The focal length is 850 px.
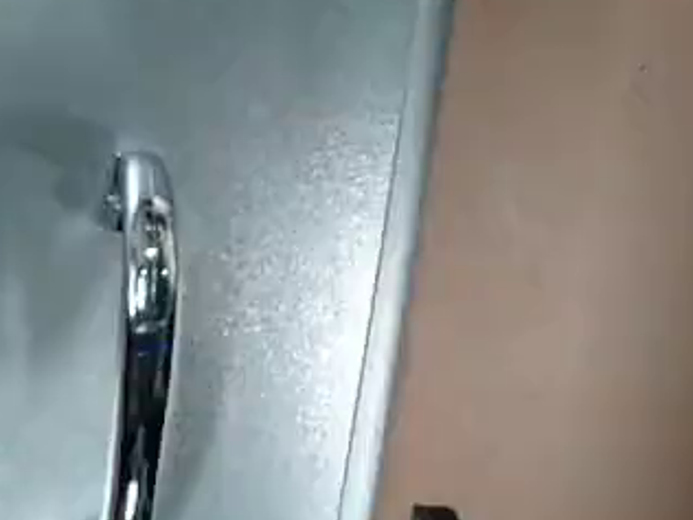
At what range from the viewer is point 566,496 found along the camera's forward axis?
1.568 feet

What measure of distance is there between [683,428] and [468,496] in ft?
0.435

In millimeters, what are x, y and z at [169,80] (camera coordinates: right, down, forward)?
(-40, -41, 189)

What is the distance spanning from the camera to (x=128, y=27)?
0.183 meters

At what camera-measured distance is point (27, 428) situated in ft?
0.633

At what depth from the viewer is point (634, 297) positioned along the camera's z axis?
0.465m

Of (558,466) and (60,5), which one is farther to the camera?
(558,466)

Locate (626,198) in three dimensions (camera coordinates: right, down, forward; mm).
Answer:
(137, -31, 449)

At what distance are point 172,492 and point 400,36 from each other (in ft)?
0.414

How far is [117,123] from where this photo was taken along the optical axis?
18.6cm

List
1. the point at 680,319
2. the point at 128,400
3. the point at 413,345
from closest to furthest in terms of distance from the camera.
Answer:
the point at 128,400
the point at 413,345
the point at 680,319

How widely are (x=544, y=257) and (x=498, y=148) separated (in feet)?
0.204

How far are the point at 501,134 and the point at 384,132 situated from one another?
0.210 metres

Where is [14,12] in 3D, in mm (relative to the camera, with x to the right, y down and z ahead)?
(-71, -53, 172)

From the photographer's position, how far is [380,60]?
0.210 meters

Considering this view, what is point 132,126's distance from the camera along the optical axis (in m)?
0.188

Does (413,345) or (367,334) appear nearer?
(367,334)

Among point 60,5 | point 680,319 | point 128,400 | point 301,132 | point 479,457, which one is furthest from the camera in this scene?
point 680,319

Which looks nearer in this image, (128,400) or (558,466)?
(128,400)

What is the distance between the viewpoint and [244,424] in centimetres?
21.5

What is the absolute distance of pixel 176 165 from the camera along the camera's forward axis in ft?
0.637

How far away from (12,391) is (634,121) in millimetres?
346
